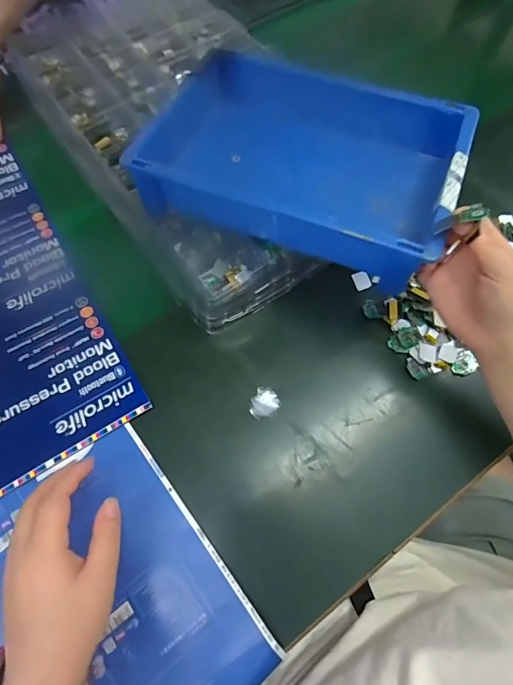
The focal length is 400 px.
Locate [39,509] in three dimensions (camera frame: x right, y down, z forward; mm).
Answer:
(-160, 123, 294)

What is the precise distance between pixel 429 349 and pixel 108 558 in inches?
14.47

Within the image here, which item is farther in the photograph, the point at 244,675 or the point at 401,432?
the point at 401,432

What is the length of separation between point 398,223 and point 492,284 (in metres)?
0.124

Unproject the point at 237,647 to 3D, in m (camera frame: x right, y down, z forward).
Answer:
(-0.016, 0.255, 0.333)

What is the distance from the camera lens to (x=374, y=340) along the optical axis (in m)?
0.477

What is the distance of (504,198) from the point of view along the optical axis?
0.540 metres

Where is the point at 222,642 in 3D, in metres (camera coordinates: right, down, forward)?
(-0.029, 0.252, 0.335)

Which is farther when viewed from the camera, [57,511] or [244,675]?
[244,675]

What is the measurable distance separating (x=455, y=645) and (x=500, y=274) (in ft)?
0.852

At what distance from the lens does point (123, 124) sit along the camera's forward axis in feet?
1.799

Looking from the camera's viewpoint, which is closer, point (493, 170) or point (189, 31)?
point (493, 170)

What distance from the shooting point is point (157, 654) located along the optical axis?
13.13 inches

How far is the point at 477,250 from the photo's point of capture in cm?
32.9

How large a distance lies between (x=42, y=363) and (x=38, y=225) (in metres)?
0.211

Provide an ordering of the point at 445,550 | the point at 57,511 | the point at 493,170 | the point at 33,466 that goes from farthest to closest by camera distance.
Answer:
the point at 493,170 > the point at 445,550 > the point at 33,466 > the point at 57,511

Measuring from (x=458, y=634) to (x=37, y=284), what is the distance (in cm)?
52.9

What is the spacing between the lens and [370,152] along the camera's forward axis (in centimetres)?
45.0

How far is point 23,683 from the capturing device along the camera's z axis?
9.69 inches

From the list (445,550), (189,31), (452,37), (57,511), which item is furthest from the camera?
(452,37)

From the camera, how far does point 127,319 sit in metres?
0.482

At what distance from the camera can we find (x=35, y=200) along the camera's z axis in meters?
0.557

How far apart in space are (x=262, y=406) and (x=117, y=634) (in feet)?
0.759
